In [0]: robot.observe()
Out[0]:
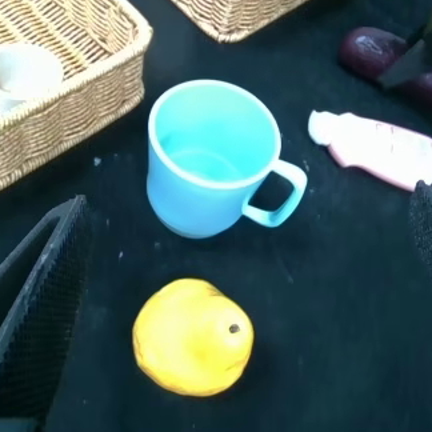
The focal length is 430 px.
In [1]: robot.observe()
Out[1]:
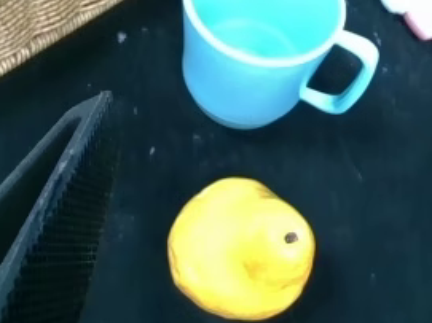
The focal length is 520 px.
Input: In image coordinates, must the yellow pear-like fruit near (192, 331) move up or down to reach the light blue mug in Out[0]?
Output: up
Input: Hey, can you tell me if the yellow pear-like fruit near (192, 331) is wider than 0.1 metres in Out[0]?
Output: no
